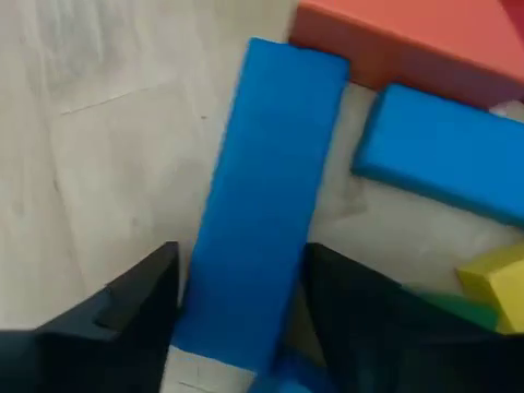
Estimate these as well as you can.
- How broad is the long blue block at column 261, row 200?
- 1.1 inches
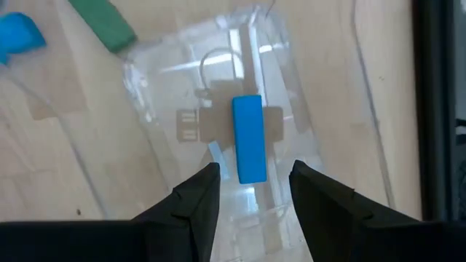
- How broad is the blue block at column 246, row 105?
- 0.9 inches
